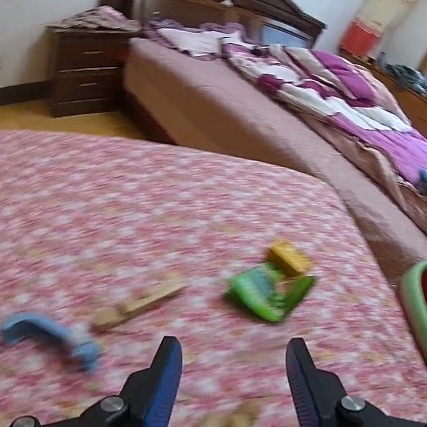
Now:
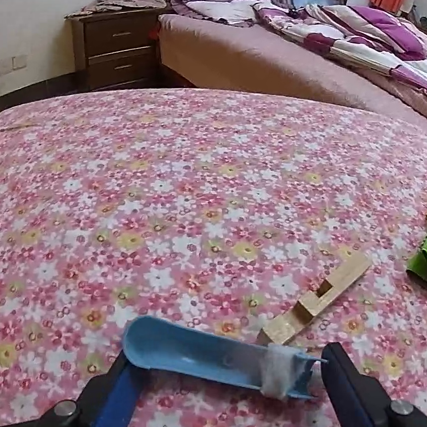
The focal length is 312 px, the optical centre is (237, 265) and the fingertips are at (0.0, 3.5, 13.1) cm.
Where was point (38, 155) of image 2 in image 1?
out of view
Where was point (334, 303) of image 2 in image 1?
[149, 307]
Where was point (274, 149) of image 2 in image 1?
[152, 196]
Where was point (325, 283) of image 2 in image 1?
[146, 295]
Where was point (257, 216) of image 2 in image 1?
[120, 246]
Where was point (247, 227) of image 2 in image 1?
[110, 253]
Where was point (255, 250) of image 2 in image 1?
[110, 269]
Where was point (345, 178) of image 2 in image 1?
[199, 222]
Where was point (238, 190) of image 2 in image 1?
[114, 226]
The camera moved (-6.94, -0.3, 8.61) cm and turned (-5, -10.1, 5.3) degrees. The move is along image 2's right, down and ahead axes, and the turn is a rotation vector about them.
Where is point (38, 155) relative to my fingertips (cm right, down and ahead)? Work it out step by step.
Same point in image 1: out of view, so can't triangulate
Depth ≈ 19.3 cm
Right of the camera ≈ -15.4 cm
Down from the camera ≈ -8.5 cm
From the fingertips = (right, down, depth) - fingertips = (-15.4, -8.5, 19.3) - (0.0, 3.5, 13.1) = (-15.4, -12.0, 6.2) cm
Between the fingers? no
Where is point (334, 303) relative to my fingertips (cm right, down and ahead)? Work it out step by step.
Same point in image 1: (149, 307)
Lens distortion: small
With the camera's turn undone = (149, 307) rotated by (5, 10.1, -5.3) degrees = (209, 284)
Disparity in x = 209 - 334 = -125 px
Pixels from centre = 209 - 237 = -28 px
Depth = (focal length * move right - pixels from centre * move ahead) / disparity = (312 * (-6.94) - (-28) * 8.61) / (-125) = (-2165.28 - (-241.08)) / (-125) = -1924.2 / (-125) = 15.4 cm
Right of the camera ≈ 5.0 cm
Down from the camera ≈ 1.9 cm
From the fingertips = (right, down, depth) - fingertips = (5.0, 1.9, 15.4) - (0.0, 3.5, 13.1) = (5.0, -1.6, 2.3) cm
Between the fingers? no
